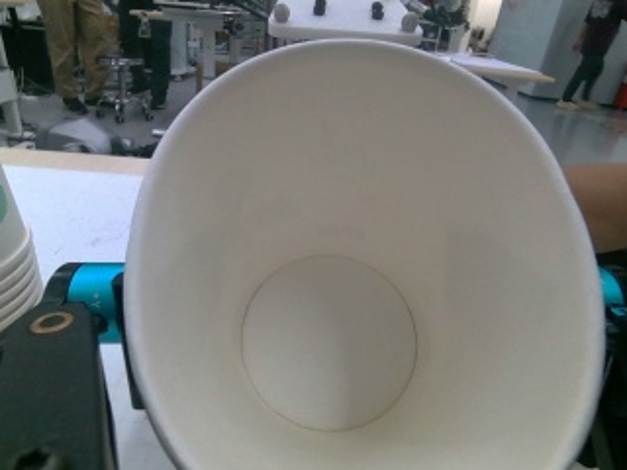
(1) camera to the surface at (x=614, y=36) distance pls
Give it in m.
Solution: Somewhere near 4.131 meters.
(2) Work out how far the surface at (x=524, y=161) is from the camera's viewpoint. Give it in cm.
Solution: Roughly 8.3 centimeters from the viewpoint.
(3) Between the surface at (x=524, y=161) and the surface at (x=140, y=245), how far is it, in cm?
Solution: Close to 7.2 centimeters.
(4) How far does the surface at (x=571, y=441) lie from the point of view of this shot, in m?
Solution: Maybe 0.062 meters.
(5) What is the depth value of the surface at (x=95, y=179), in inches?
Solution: Looks like 19.5 inches.
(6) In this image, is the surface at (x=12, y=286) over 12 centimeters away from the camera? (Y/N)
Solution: Y
